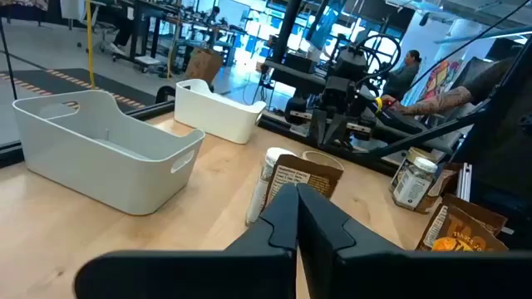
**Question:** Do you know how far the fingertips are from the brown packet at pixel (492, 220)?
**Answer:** roughly 0.374 metres

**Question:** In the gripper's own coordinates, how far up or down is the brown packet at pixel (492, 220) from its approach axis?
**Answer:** down: 0.146 metres

